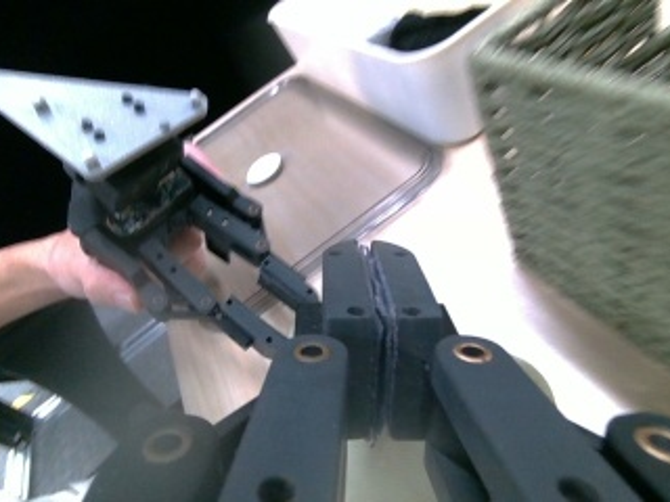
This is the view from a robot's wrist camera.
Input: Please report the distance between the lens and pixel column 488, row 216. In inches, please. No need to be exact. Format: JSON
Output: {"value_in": 10}
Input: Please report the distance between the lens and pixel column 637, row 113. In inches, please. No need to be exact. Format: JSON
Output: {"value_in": 5}
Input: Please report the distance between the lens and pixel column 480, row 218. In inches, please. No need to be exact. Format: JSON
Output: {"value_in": 11}
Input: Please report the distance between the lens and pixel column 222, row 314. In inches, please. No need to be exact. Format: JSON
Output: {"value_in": 9}
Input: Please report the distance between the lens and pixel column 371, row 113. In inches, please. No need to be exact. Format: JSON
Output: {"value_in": 16}
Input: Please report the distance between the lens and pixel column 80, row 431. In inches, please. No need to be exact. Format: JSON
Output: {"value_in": 51}
